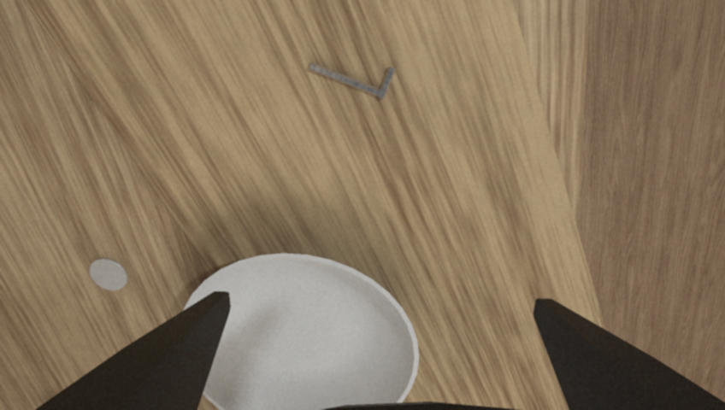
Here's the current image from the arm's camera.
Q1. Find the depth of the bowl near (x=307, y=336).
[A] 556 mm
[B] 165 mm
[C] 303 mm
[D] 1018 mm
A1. C

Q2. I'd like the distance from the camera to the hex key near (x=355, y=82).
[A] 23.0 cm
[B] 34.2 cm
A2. A

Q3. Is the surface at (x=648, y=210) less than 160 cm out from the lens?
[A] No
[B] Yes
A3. B

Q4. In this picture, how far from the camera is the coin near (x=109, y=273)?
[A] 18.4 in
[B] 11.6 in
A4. B

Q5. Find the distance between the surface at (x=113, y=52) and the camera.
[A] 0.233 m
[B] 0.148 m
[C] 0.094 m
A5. A

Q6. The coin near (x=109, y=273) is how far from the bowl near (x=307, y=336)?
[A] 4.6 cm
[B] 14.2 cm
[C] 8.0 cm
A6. B

